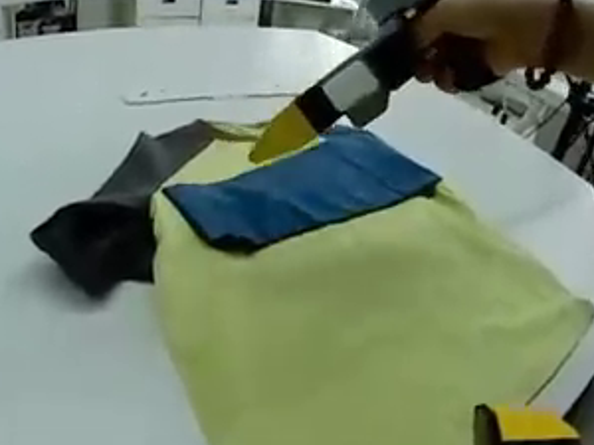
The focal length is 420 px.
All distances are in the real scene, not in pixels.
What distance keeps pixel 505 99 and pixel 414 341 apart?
10.783 feet

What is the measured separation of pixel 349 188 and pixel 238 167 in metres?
0.11

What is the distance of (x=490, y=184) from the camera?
53.2 centimetres

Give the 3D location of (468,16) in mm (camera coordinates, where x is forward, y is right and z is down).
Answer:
(225, 112, -128)

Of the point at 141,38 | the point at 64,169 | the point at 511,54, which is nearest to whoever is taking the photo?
the point at 511,54

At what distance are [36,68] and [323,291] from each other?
677mm

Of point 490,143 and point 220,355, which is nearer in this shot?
point 220,355

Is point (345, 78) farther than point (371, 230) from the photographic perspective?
No

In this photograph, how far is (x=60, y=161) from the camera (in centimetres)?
37.4

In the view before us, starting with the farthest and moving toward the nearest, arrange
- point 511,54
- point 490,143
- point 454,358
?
point 490,143
point 454,358
point 511,54

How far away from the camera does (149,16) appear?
213.3 centimetres

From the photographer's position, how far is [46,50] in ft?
2.39

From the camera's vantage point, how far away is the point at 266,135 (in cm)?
26.8

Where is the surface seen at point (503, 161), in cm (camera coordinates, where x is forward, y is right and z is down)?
(63.2, 34.8, -10.2)

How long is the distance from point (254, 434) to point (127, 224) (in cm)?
18.1

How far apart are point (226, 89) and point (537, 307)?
20.58 inches

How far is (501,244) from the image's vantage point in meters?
0.41

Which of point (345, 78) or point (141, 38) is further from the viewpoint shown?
point (141, 38)

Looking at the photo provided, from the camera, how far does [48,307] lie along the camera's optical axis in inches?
9.06

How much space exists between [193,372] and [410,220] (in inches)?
10.42

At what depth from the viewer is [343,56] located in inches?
40.14

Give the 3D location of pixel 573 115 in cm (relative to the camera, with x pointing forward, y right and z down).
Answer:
(90.7, 74.5, -28.1)

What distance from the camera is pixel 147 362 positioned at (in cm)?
21.9
